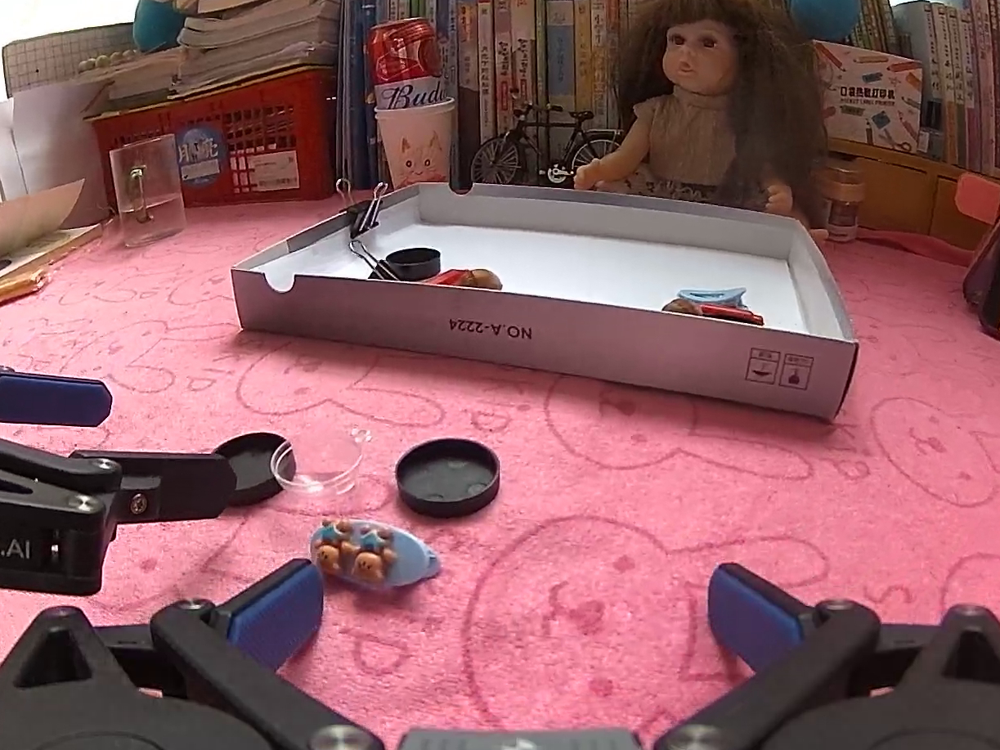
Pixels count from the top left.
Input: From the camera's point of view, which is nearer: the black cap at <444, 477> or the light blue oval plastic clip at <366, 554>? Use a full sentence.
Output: Looking at the black cap at <444, 477> and the light blue oval plastic clip at <366, 554>, what sits nearer the lens is the light blue oval plastic clip.
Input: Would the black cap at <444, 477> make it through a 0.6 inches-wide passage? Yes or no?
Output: no
